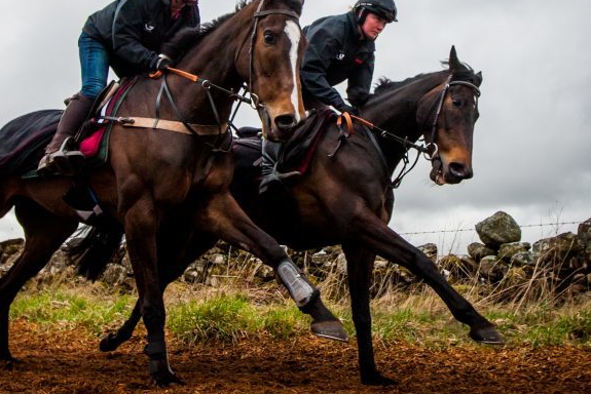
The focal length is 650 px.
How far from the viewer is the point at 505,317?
692 centimetres

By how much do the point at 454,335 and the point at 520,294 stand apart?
68.1 inches

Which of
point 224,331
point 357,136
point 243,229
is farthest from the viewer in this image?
point 224,331

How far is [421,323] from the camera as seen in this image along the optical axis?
6.94 metres

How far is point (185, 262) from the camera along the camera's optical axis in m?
5.78

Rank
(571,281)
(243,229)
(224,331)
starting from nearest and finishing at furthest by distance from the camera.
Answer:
(243,229) → (224,331) → (571,281)

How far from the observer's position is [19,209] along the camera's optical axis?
5907mm

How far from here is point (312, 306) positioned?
13.2 feet

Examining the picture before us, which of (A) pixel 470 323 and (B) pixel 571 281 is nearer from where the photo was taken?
(A) pixel 470 323

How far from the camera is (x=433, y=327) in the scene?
22.3 ft

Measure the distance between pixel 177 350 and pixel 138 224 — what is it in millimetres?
2365

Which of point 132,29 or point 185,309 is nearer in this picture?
point 132,29

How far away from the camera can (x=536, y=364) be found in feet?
18.0

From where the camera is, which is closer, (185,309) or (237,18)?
(237,18)

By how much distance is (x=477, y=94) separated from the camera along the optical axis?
517 cm

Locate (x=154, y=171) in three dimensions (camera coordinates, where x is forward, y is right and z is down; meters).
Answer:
(4.28, -0.94, -0.17)

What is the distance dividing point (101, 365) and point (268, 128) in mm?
2559

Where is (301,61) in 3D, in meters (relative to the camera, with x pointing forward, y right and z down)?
(4.26, 0.04, -0.90)

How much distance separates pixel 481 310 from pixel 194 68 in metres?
4.46

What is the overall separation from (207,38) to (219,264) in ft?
19.8

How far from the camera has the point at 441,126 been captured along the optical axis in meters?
5.08

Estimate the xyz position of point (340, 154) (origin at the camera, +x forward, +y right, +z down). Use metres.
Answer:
(5.09, 0.35, -0.34)

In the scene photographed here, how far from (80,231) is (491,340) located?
418 cm
